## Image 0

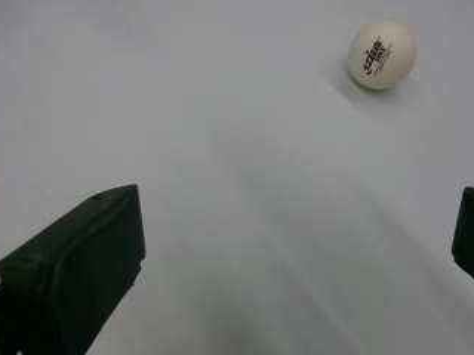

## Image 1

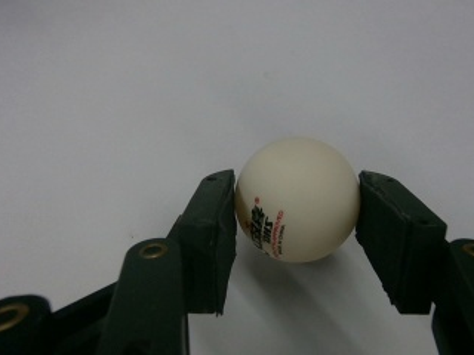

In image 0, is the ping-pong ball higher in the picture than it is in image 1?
yes
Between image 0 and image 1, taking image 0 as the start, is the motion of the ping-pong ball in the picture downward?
yes
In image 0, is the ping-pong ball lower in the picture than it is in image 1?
no
